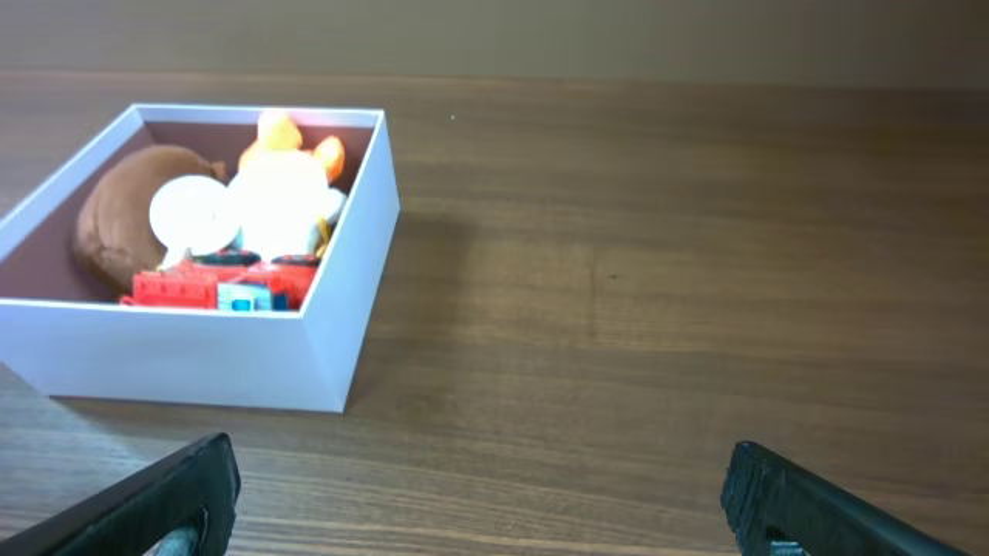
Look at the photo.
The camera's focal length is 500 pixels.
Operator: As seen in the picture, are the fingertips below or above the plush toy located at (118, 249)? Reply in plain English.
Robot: In the picture, the fingertips are below the plush toy located at (118, 249).
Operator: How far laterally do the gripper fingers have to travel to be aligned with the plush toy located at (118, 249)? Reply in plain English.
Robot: Approximately 22.6 centimetres to the left.
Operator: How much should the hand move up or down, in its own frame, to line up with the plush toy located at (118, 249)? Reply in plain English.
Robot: You'd move 3.9 centimetres down.
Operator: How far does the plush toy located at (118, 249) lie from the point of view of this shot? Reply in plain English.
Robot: 30.0 centimetres from the camera.
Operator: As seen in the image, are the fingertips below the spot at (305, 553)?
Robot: No.
